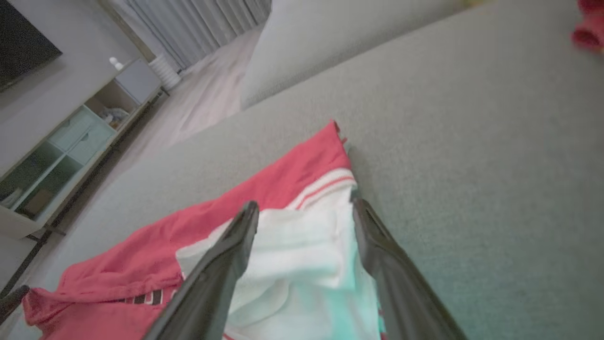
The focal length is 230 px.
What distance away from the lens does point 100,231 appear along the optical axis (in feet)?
1.240

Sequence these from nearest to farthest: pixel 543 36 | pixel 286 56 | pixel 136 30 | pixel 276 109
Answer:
pixel 543 36 → pixel 276 109 → pixel 286 56 → pixel 136 30

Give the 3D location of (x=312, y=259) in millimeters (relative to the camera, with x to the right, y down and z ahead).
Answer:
(6, 41, 137)

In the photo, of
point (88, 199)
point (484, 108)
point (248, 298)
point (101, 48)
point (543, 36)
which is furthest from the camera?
point (101, 48)

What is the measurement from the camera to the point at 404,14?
0.454 m

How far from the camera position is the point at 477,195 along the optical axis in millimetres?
146

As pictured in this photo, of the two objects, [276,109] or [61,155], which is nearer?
[276,109]

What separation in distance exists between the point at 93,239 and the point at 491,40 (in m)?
0.606

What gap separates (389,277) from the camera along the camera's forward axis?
2.78 inches

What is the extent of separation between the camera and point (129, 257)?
0.258 m

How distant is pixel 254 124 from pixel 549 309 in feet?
1.113

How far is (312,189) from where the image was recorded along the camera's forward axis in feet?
0.571

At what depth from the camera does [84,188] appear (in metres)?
1.999

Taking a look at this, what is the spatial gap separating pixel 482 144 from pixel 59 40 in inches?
132.17

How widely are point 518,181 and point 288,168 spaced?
0.161m

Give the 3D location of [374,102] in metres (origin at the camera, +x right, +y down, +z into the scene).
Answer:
(0.076, -0.091, 0.243)

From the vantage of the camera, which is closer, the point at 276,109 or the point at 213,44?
the point at 276,109

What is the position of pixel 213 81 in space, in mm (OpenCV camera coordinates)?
(-852, -1039, 2226)

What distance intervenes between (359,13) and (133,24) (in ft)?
12.431

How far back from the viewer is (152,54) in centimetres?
283.4

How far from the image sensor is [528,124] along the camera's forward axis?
0.157 m

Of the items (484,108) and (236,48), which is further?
(236,48)

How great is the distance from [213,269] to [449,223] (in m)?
0.140
